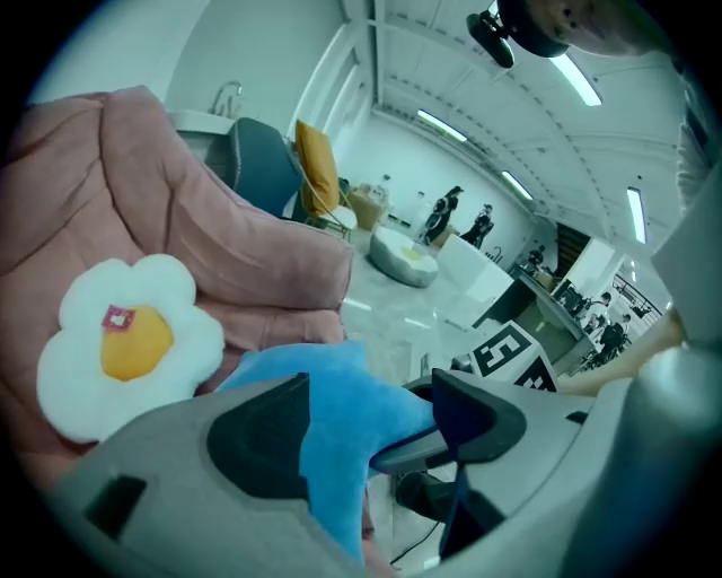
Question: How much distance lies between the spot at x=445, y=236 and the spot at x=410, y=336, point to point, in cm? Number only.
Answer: 401.8

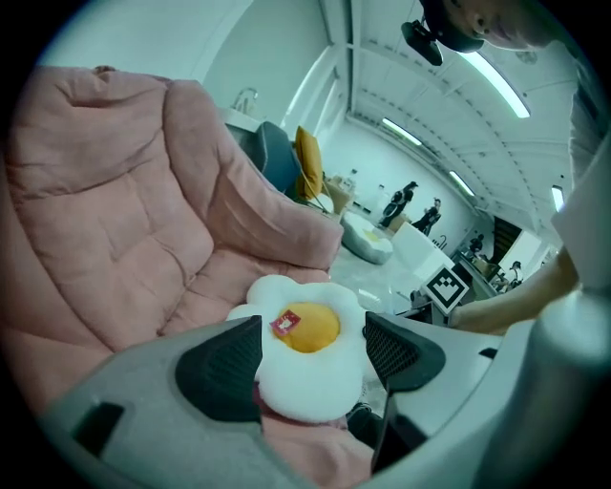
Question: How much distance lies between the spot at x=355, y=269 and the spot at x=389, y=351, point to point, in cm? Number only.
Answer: 149.7

